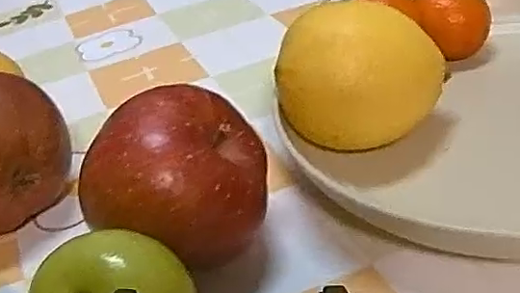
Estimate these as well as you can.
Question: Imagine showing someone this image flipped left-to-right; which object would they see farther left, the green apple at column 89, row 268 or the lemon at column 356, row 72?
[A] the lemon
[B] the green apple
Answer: A

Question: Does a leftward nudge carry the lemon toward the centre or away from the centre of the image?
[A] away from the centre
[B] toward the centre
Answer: B

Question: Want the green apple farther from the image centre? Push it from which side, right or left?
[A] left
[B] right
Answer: B

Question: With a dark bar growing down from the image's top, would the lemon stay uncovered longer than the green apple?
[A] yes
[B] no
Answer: B

